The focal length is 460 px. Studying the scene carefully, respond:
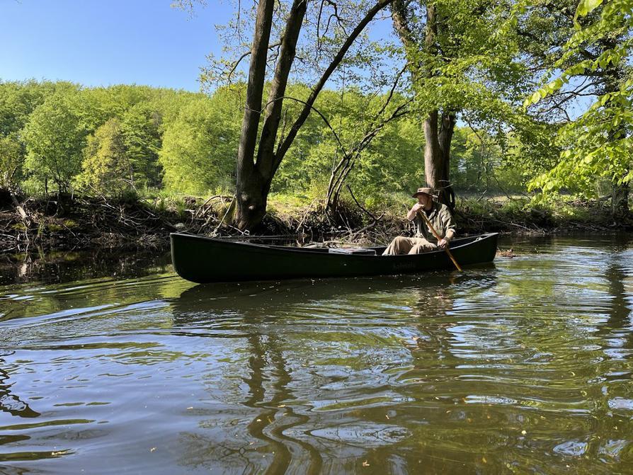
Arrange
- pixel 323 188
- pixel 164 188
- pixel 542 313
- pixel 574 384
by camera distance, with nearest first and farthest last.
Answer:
pixel 574 384, pixel 542 313, pixel 323 188, pixel 164 188

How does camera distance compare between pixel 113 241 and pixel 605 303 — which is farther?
pixel 113 241

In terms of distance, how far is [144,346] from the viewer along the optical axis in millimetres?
3777

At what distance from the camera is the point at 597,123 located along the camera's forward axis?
5.20 meters

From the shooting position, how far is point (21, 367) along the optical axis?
326cm

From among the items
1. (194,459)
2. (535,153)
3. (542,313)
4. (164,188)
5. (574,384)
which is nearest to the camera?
(194,459)

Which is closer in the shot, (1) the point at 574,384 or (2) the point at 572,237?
(1) the point at 574,384

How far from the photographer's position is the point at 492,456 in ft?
6.59

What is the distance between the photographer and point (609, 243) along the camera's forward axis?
44.3 feet

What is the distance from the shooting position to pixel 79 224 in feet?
43.1

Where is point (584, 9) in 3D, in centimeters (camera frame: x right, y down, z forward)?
(179, -152, 304)

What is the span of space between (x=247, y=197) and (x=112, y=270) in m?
3.81

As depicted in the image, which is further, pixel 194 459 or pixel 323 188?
pixel 323 188

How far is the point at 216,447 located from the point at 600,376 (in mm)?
2415

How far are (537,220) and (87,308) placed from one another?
19.9 meters

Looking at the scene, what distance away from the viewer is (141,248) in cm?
1253

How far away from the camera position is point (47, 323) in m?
4.53

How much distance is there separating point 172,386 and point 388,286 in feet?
14.6

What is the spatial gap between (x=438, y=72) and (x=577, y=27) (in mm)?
8320

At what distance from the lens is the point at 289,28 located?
35.1 feet

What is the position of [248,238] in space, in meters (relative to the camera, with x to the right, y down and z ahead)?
(-1.09, 0.01, 7.24)

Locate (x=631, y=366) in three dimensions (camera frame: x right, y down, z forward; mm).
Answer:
(2139, 876, 3096)

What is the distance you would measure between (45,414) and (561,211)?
2160cm
